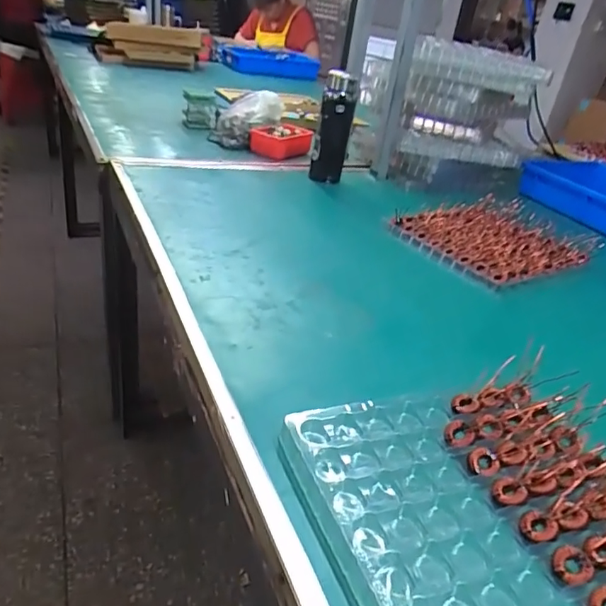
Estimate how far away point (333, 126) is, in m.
1.16
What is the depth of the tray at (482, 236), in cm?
98.7
